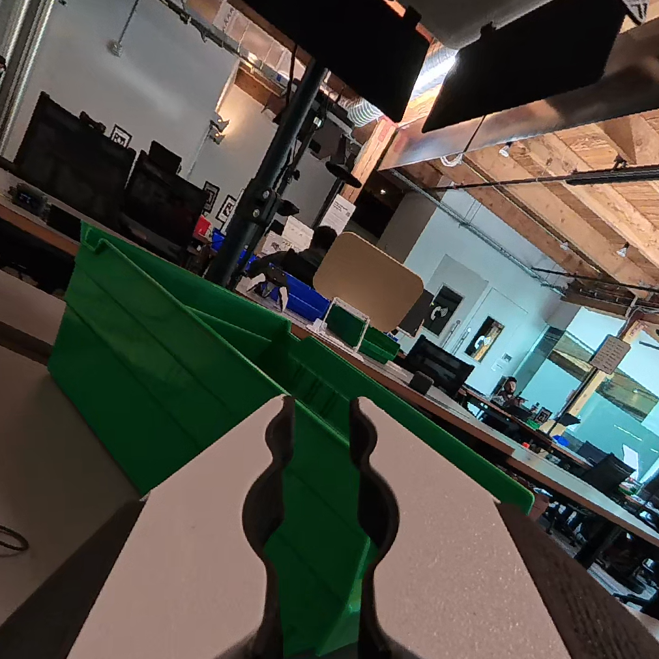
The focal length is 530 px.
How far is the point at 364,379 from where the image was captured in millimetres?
434

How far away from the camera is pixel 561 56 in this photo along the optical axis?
396mm

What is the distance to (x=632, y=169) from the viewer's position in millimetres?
4807

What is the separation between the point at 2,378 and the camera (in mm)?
322

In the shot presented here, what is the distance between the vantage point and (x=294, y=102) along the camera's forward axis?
22.32 inches

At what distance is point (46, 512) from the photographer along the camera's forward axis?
222 mm

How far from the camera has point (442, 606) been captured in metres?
0.068

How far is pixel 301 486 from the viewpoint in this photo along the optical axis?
20.2cm

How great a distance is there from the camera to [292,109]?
1.861 ft
